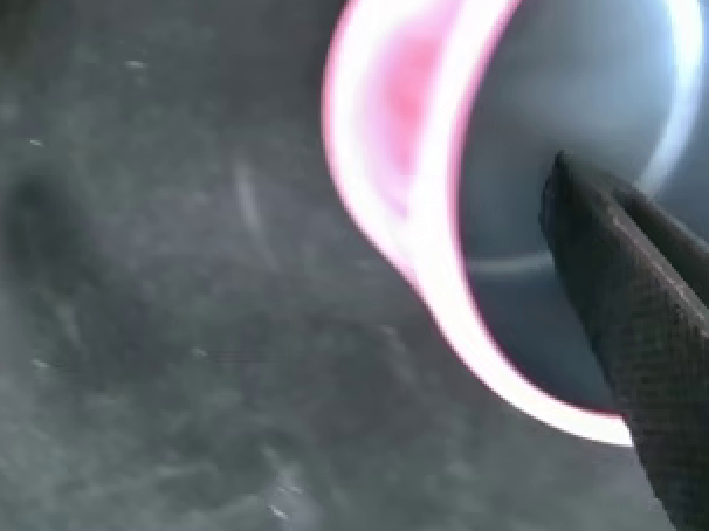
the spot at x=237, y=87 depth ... 5.2 inches
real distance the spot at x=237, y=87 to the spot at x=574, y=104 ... 2.6 inches
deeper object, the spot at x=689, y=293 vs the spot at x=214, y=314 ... The spot at x=214, y=314
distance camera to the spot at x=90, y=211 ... 5.2 inches
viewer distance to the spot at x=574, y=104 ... 6.1 inches
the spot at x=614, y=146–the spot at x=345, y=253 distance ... 2.3 inches
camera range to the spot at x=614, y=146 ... 6.3 inches
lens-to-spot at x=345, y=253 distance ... 5.9 inches
